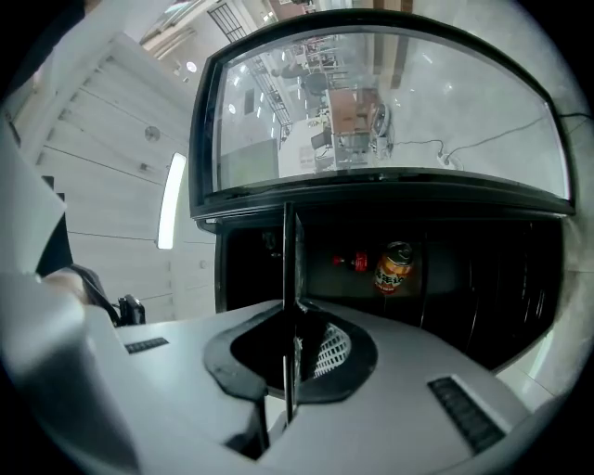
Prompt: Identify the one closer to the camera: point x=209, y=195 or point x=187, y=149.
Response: Point x=209, y=195.

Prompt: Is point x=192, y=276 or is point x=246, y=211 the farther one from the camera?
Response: Point x=192, y=276.

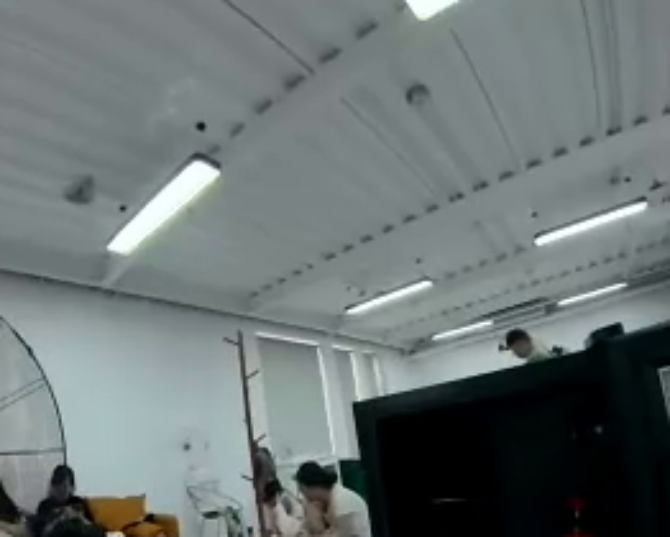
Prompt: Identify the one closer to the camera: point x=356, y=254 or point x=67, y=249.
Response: Point x=67, y=249.

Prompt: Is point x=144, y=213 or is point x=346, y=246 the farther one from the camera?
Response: Point x=346, y=246.

